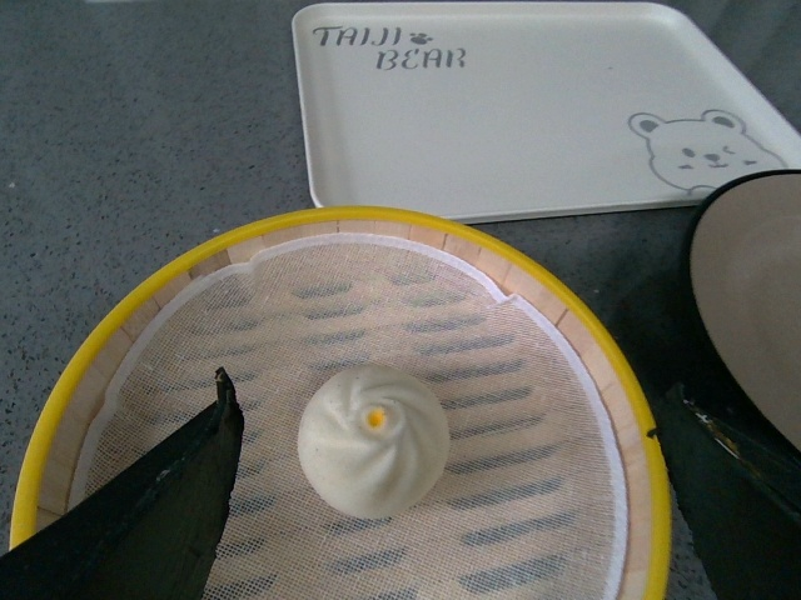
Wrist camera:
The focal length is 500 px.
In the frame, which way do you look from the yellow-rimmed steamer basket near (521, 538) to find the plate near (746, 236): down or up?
Up.
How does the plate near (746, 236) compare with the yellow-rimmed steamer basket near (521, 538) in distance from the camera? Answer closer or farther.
Farther.
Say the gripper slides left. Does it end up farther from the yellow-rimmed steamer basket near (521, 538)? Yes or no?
Yes.
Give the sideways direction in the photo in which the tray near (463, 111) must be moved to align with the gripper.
Left.
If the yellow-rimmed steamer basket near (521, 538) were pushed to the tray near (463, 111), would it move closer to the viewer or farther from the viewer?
Farther.
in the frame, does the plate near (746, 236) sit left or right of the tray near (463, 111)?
Right.
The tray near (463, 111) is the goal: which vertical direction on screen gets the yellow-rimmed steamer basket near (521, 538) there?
Up.
